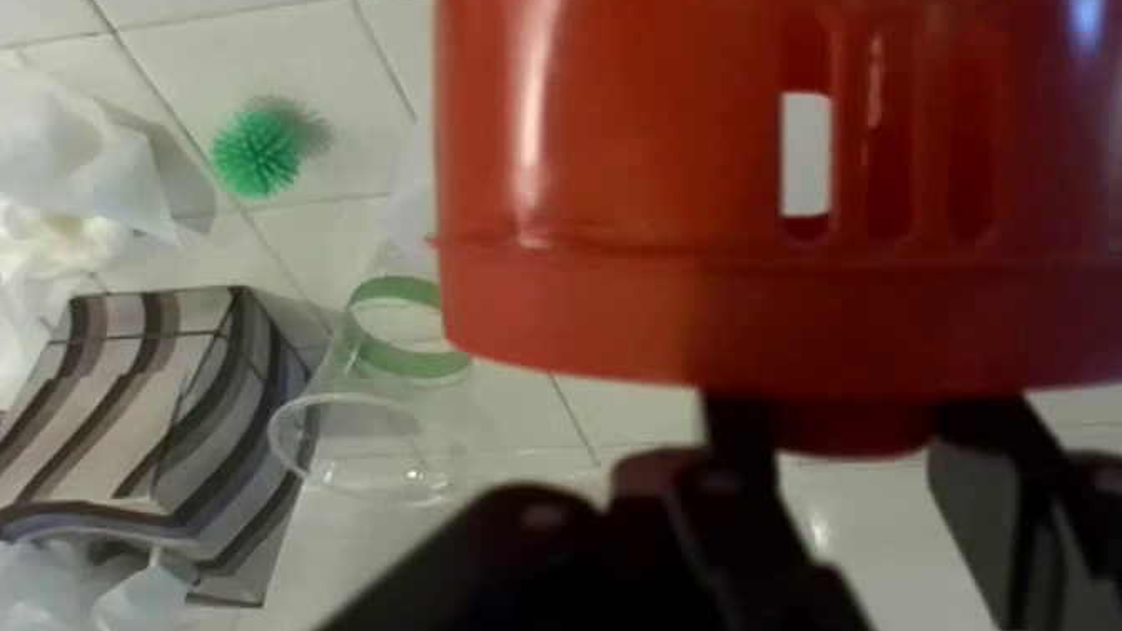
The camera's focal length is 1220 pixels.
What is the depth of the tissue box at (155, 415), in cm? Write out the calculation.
Real size: about 13.4 cm
Opposite edges: (117, 537), (196, 289)
Apparent size = sqrt((196 - 117)^2 + (537 - 289)^2) = 260 px
Distance = focal length * real size / apparent size = 1220 * 13.4 / 260 = 62.9 cm
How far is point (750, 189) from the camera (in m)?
0.132
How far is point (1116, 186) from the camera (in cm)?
13.5
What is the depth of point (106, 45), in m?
0.526
